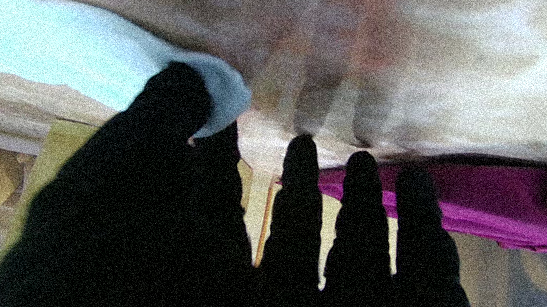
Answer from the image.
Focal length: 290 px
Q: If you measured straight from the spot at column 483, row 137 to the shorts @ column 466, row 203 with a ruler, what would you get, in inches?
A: About 1.5 inches.
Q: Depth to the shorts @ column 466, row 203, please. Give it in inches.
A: About 5.2 inches.
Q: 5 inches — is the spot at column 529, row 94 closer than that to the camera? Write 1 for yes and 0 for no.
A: 1
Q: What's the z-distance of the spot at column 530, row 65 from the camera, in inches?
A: About 2.4 inches.
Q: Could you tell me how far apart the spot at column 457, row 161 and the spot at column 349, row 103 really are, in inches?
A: About 3.1 inches.
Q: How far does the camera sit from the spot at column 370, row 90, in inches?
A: About 3.5 inches.
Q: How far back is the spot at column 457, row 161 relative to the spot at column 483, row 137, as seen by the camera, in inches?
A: About 1.3 inches.
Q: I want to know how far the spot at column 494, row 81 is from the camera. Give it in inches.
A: About 2.8 inches.
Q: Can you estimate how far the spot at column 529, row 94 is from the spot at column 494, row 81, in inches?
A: About 0.5 inches.
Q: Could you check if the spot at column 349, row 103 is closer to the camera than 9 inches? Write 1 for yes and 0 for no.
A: 1
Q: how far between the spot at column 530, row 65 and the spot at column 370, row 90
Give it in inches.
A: About 1.5 inches.
